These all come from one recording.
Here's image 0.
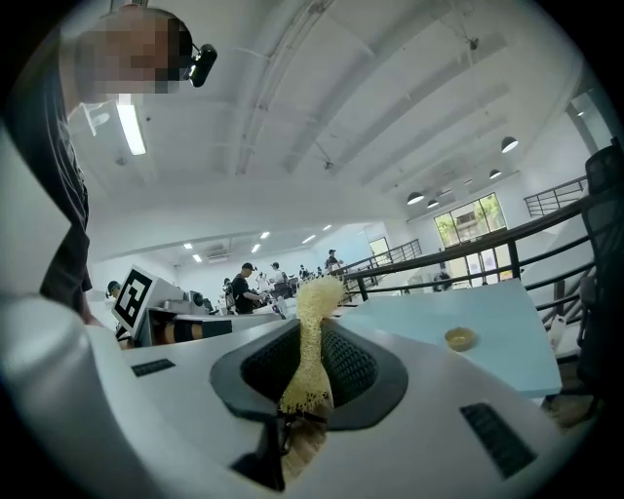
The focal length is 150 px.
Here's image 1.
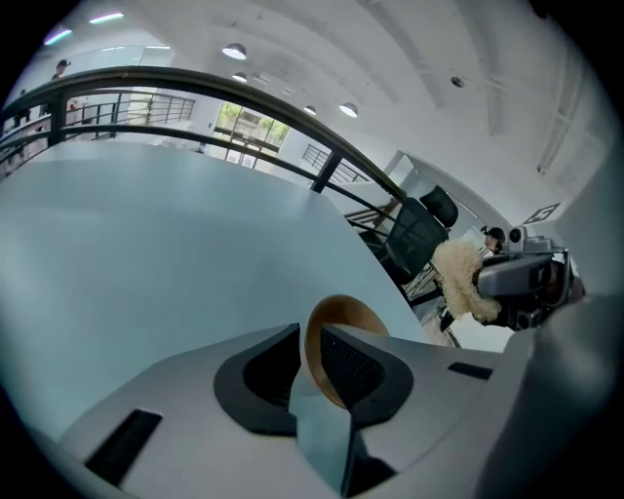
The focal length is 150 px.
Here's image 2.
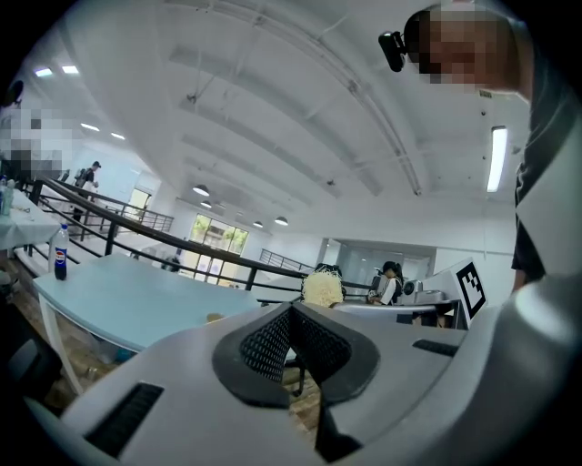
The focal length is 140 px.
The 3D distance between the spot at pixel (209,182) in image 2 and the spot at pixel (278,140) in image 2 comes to four hundred thirty-four centimetres.
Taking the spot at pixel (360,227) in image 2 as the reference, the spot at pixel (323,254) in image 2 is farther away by one hundred twenty-seven centimetres.
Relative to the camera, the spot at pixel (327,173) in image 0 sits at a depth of four hundred four centimetres.
